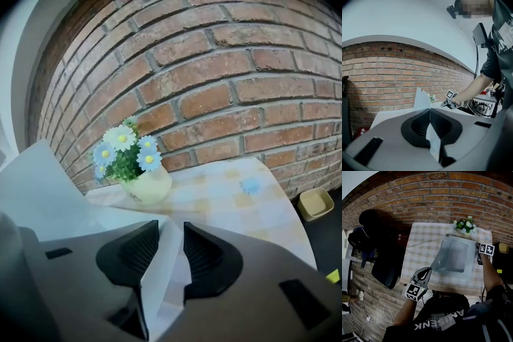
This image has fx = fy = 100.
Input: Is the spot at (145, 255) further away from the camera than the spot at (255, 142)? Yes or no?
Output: no
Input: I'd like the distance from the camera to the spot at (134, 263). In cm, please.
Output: about 6.0 cm
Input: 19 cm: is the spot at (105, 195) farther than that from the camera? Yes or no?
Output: yes
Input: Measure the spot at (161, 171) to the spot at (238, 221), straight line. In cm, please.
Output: about 17.6 cm
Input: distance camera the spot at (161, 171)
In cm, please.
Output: about 22.8 cm
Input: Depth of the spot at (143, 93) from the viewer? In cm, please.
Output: about 18.6 cm
